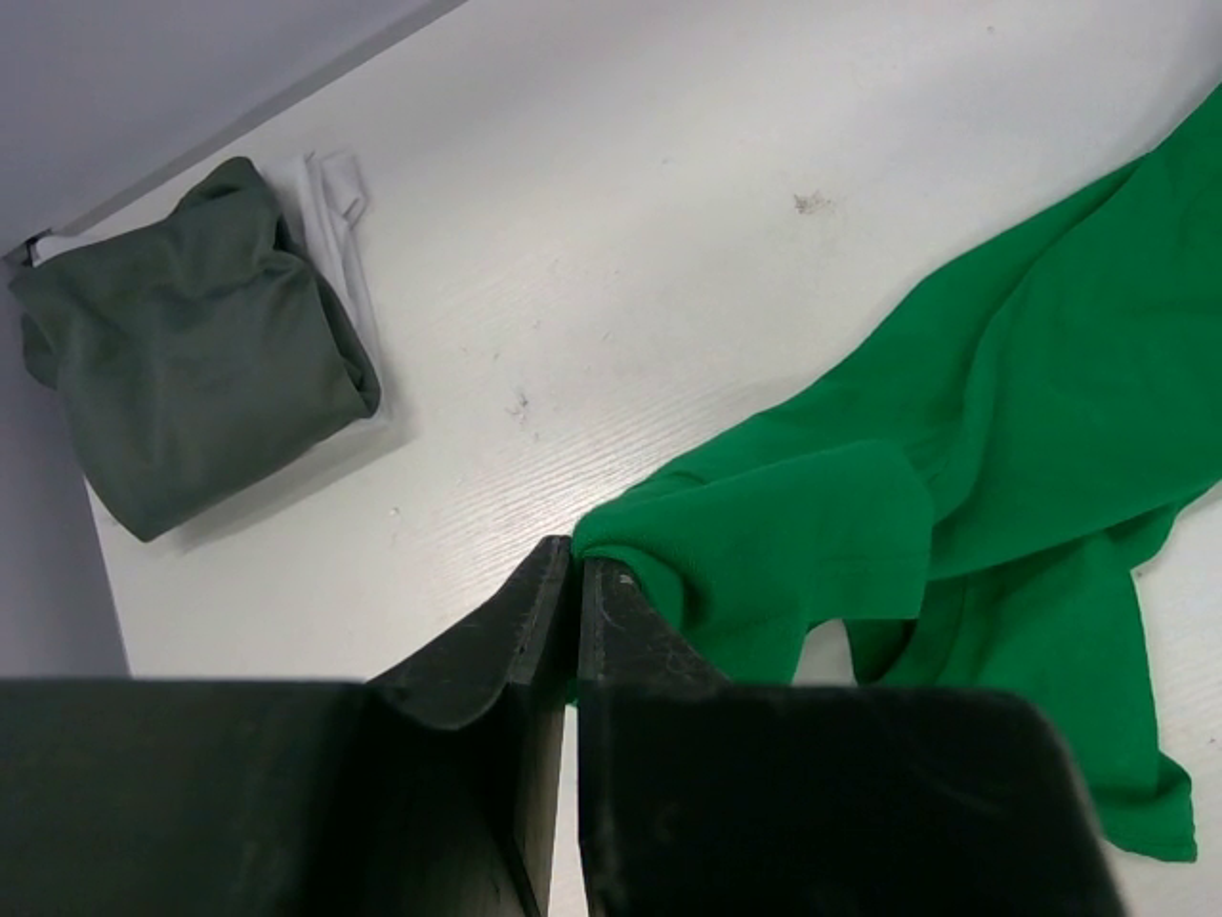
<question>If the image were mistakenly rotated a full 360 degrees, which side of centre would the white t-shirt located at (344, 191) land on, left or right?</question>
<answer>left</answer>
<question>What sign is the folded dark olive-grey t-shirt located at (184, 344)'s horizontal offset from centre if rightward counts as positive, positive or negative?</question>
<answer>negative</answer>
